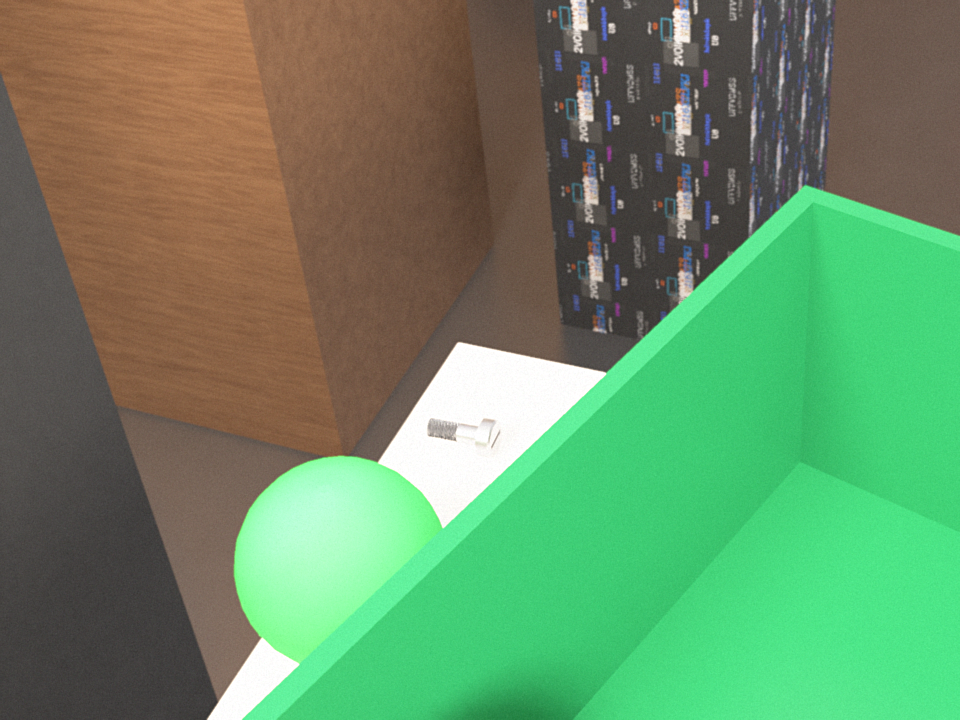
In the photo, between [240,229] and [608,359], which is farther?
[608,359]

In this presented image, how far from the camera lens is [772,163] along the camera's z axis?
1.910 metres

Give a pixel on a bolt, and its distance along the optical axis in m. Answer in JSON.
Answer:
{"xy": [469, 434], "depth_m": 0.581}

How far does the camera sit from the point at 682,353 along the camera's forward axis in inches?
17.80

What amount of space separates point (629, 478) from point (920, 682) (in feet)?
0.395

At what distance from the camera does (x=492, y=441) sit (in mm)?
578

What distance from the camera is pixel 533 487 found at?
0.410 metres

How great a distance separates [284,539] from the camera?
0.473 meters

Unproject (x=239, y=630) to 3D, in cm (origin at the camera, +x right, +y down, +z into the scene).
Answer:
(-27.6, 31.0, 173.7)

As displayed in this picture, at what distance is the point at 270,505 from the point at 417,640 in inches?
4.30

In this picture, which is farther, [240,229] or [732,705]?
[240,229]

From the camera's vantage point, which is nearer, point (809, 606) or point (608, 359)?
point (809, 606)

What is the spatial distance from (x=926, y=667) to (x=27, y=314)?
44.1 cm

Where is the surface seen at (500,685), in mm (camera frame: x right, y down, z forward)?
(6, 94, 437)

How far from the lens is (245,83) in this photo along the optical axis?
1.582m

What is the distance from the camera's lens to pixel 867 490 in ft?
1.796

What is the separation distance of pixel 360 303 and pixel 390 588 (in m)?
1.513

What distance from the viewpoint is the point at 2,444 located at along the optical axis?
717 mm
